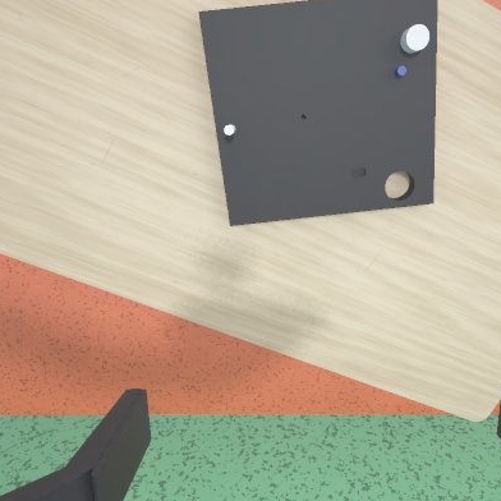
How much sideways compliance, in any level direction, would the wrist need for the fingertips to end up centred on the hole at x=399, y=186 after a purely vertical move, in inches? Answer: 4.6
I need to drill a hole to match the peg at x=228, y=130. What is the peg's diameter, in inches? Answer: 0.3
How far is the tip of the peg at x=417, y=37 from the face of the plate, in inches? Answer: 0.6
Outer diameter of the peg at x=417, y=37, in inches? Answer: 0.8
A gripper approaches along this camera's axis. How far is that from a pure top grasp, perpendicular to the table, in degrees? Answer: 18
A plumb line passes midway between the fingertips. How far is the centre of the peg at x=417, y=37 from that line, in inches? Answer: 6.9
